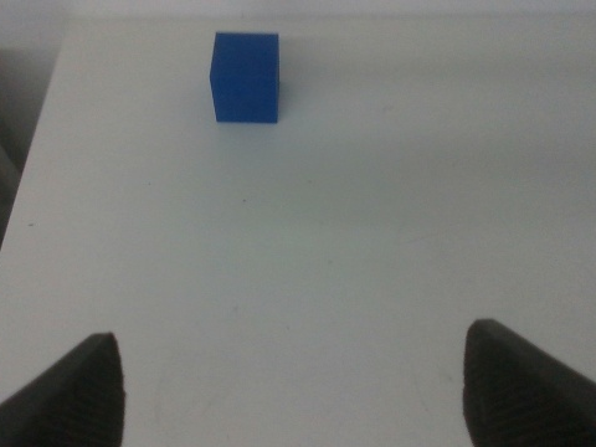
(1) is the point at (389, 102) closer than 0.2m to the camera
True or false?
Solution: False.
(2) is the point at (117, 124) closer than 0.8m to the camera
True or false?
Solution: True.
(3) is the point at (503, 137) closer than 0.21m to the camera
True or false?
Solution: False.
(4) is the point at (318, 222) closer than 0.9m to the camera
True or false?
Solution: True.
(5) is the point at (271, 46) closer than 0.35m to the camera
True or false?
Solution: False.
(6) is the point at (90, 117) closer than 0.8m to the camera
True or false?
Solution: True.
